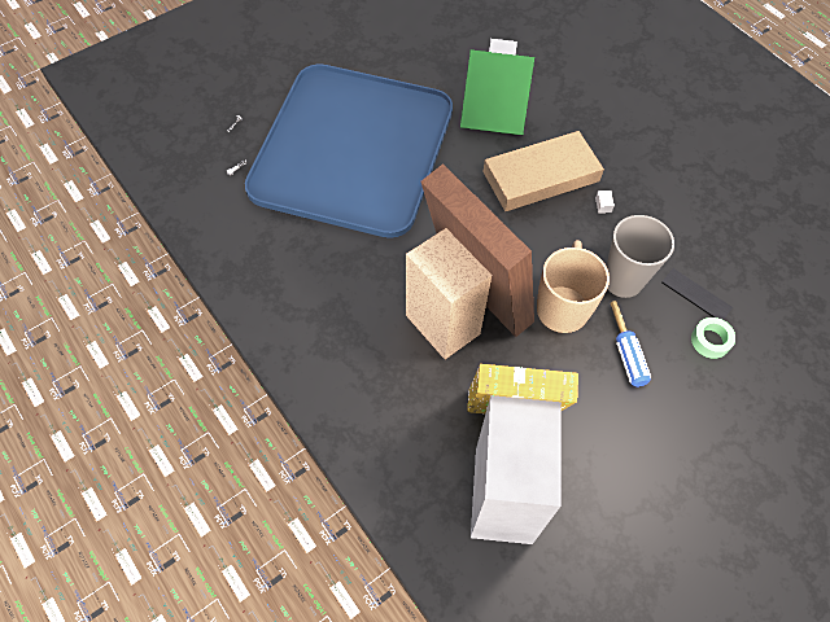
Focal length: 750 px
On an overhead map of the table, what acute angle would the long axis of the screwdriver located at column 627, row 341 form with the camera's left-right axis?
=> 80 deg
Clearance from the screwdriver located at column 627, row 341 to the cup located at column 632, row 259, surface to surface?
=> 0.6 inches
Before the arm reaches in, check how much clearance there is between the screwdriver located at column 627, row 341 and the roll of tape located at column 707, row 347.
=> 3.0 inches
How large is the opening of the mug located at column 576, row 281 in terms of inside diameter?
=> 3.0 inches
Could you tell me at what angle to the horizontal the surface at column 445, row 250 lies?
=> 0 deg
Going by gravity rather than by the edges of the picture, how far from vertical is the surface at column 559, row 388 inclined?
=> 75 deg
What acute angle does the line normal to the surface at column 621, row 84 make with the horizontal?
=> 90 deg
